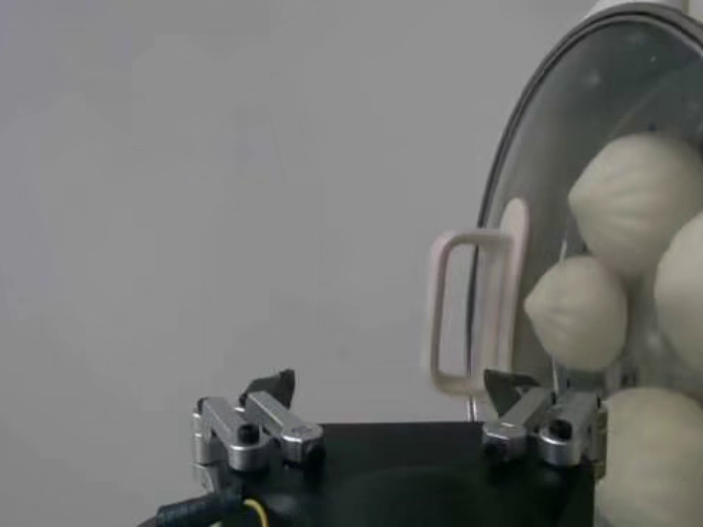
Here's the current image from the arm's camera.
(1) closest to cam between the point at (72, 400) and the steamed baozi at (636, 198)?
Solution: The steamed baozi at (636, 198)
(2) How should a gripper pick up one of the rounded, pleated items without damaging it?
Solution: Close the fingers gently around its sides without squeezing hard.
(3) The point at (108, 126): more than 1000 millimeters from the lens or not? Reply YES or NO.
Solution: NO
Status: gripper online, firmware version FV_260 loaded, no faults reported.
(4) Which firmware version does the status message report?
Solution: FV_260
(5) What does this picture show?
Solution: A robot gripper is above a plain grey surface, beside a clear rounded container with a pale handle and several white pleated buns.
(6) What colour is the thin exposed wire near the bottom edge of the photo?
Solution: The wire is yellow.
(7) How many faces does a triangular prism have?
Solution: Five faces
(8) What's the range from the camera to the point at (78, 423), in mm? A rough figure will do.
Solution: 572 millimeters
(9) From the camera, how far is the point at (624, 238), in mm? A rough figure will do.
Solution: 248 millimeters
